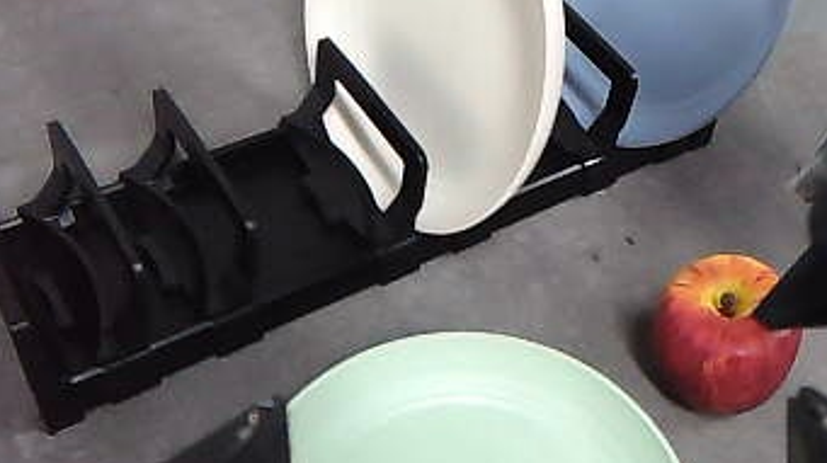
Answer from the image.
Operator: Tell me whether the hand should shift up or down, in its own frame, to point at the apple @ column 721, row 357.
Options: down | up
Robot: down
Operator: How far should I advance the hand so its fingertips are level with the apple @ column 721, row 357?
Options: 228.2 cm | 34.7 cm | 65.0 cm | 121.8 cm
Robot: 34.7 cm
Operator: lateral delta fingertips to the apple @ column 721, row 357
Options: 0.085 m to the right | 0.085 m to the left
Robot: 0.085 m to the right
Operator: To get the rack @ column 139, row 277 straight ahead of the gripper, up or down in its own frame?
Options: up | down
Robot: down
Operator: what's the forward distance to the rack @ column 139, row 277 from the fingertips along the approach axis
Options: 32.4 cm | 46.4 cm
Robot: 32.4 cm
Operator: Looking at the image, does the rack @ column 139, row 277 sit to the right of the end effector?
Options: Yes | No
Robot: No
